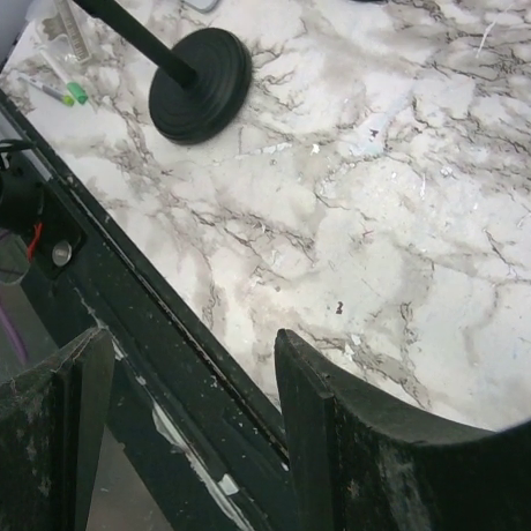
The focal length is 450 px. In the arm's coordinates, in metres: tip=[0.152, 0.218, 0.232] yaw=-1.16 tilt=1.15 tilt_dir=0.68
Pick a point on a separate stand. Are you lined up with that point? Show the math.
Separate stand: pixel (201, 81)
Spot straight below the gripper: (359, 355)
Offset right in the picture ≈ -0.117 m
Offset up in the picture ≈ 0.256 m
Picture right, in the arm's axes = (cos(yaw), sin(yaw)) = (cos(-1.16), sin(-1.16)) = (0.399, -0.917)
Picture up, in the arm's axes = (-sin(yaw), cos(yaw)) = (0.917, 0.399)
Move = offset right · picture right + offset up · picture up = -0.117 · (0.399, -0.917) + 0.256 · (0.917, 0.399) = (0.188, 0.209) m
New position = tip + move = (0.152, 0.218) + (0.188, 0.209) = (0.340, 0.427) m
Length of the move = √(0.188² + 0.209²) = 0.281 m
Lined up (within 0.02 m)? 0.281 ≥ 0.02, so no
